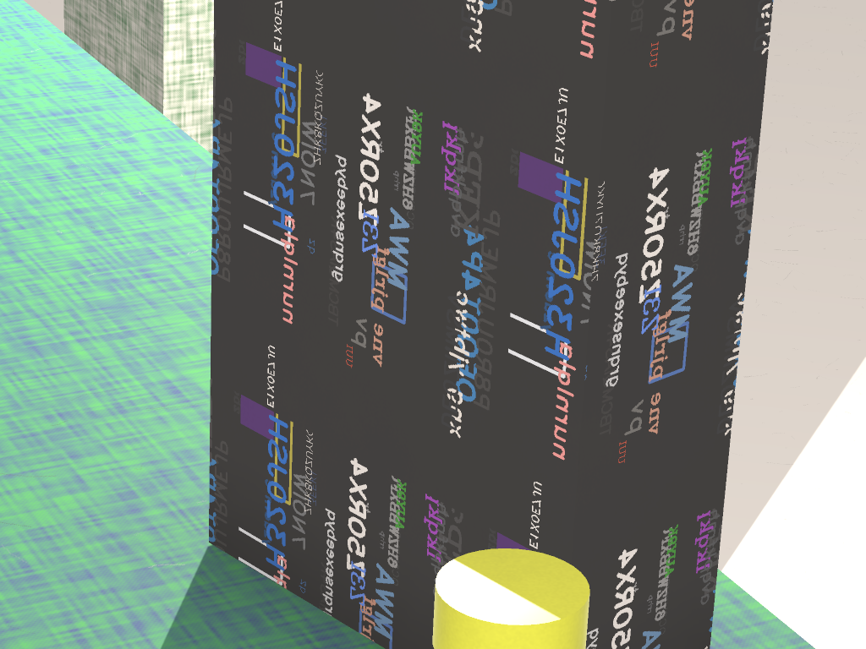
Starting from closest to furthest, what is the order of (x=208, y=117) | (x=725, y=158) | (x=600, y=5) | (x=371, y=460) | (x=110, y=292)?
(x=600, y=5), (x=725, y=158), (x=371, y=460), (x=110, y=292), (x=208, y=117)

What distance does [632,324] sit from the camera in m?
0.677

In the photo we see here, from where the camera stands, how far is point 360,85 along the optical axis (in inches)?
27.84

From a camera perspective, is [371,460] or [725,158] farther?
[371,460]

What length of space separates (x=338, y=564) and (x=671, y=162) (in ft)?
0.566

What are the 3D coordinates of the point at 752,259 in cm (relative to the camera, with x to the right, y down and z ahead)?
(38.1, -7.7, 318.1)

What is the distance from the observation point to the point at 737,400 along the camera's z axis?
9.251 ft

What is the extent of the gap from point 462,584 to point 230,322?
27.4 centimetres

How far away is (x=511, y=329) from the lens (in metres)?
0.687

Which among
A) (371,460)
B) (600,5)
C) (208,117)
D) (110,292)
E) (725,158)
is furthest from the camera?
(208,117)

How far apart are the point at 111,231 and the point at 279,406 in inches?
11.44

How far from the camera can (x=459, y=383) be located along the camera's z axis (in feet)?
2.322

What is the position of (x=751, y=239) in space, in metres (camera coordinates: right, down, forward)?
(0.387, -0.103, 3.240)

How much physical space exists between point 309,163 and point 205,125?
1.286m

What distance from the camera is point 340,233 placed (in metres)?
0.729

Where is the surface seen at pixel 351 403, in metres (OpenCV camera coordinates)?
(-0.023, 0.022, 0.745)

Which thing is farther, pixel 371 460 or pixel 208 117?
pixel 208 117

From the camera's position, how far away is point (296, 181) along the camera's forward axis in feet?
2.421

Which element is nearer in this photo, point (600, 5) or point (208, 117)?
point (600, 5)

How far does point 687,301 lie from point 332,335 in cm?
10.8

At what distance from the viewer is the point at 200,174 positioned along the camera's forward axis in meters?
1.104

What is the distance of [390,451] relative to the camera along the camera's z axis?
2.418 ft

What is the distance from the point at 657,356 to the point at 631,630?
0.267 ft
